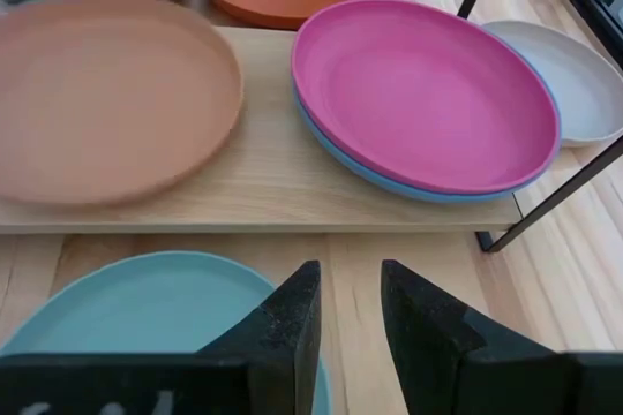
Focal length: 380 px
### For this frame, decide whether the end effector is aligned with the blue plate located at x=387, y=182 to within 0.01 m. (yes/no)
no

### If the gripper moves 0.08 m in the direction it points, is it still short of the blue plate located at x=387, y=182, or not? (yes/no)
yes

